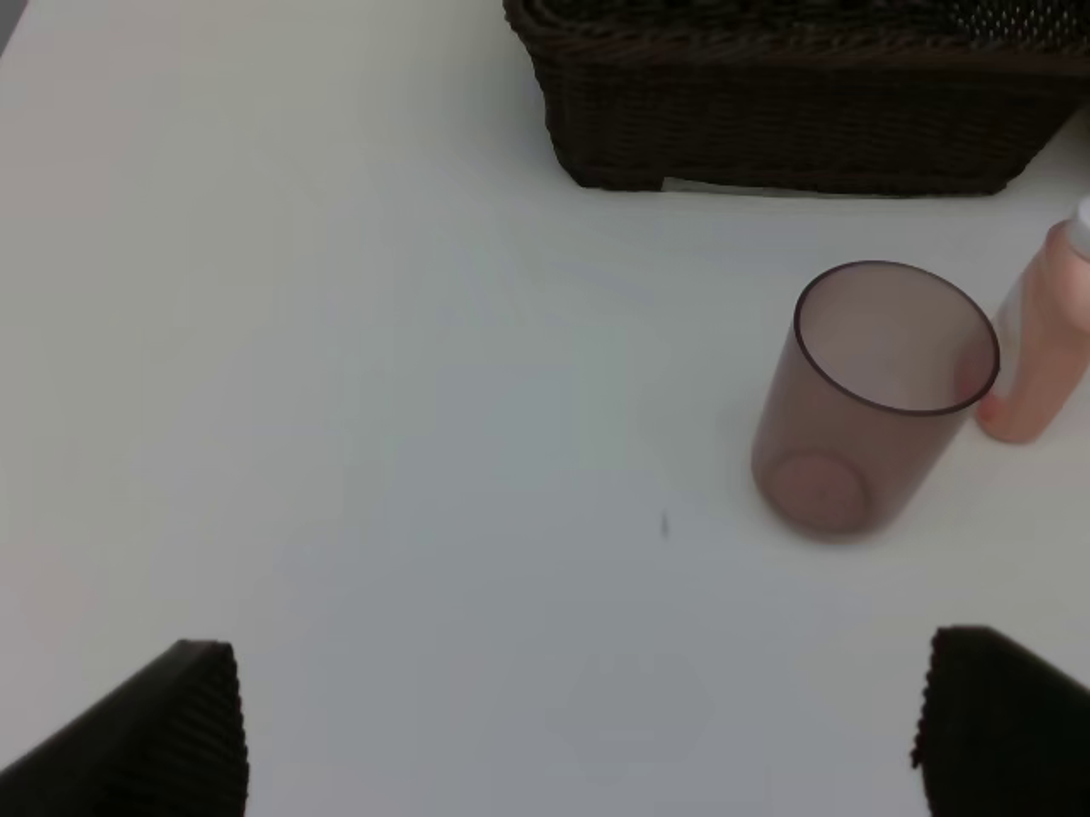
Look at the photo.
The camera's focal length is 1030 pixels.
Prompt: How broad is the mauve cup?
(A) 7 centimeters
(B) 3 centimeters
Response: A

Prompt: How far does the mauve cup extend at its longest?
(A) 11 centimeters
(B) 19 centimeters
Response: A

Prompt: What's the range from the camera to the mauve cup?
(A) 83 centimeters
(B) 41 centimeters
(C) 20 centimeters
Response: B

